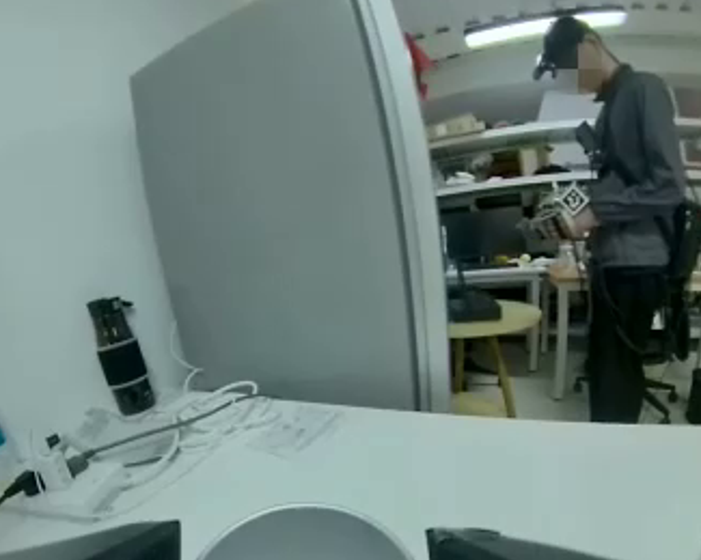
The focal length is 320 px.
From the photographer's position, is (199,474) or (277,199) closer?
(199,474)

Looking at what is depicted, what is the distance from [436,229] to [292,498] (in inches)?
16.37

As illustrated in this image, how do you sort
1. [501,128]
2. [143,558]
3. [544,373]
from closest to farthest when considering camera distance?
1. [143,558]
2. [544,373]
3. [501,128]

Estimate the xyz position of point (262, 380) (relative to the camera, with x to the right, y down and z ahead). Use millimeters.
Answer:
(-181, 202, 625)

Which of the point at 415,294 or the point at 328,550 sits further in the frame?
the point at 415,294

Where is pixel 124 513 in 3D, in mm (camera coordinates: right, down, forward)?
(-263, 261, 254)

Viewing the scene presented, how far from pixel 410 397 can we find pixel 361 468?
237 millimetres

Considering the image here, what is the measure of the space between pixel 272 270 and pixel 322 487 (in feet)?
1.295

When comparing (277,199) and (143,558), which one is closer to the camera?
(143,558)

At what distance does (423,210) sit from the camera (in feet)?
1.636

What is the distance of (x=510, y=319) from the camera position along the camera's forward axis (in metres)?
1.153

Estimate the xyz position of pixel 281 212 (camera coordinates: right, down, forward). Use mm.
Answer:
(-118, -121, 573)

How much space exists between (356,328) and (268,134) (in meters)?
0.372

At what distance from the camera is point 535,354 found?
7.625 feet

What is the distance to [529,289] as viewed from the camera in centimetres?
249.9

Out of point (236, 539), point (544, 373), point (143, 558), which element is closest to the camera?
point (143, 558)

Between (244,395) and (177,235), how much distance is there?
36.1 centimetres

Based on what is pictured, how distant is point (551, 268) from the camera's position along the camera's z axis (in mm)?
2131

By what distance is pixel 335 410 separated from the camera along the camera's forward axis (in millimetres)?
485

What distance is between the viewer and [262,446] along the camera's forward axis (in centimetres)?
39.6

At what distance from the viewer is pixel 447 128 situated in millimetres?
2893

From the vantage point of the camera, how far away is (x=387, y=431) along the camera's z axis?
407mm

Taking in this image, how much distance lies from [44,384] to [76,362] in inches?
3.25
